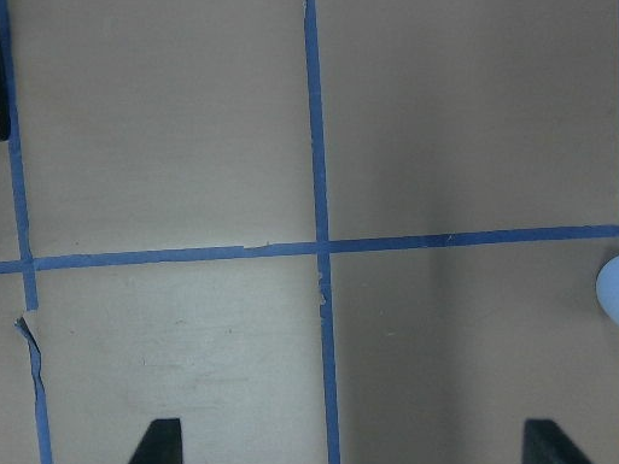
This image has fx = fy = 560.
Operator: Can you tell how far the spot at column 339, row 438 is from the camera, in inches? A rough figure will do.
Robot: Around 18 inches.
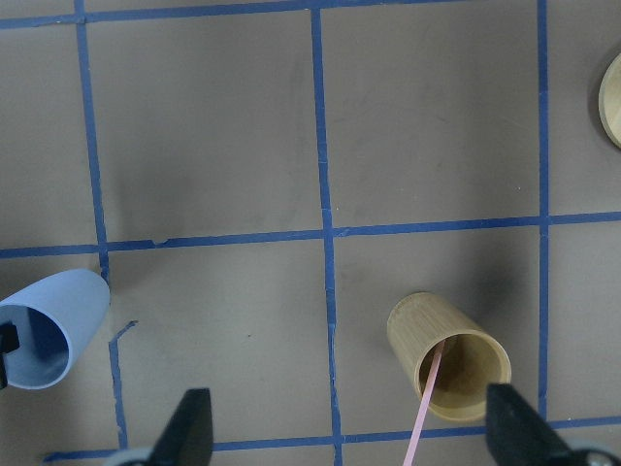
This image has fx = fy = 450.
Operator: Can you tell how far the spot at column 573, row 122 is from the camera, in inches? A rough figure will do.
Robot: Around 19 inches.
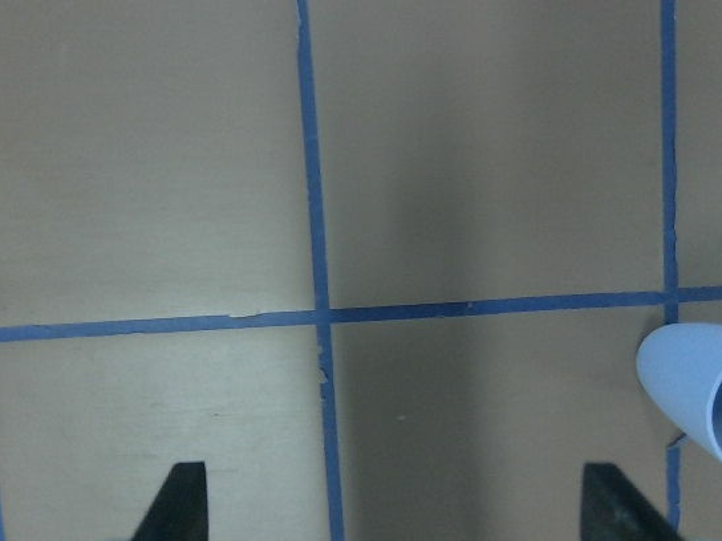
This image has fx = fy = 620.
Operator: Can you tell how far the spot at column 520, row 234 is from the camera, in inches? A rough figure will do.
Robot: Around 17 inches.
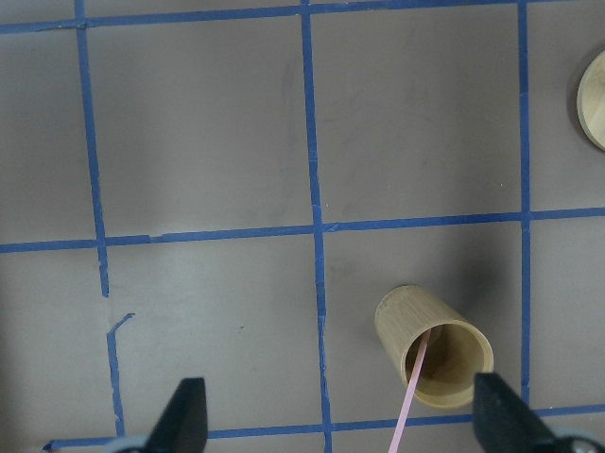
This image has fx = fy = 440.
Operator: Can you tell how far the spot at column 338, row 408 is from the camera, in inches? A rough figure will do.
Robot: Around 20 inches.
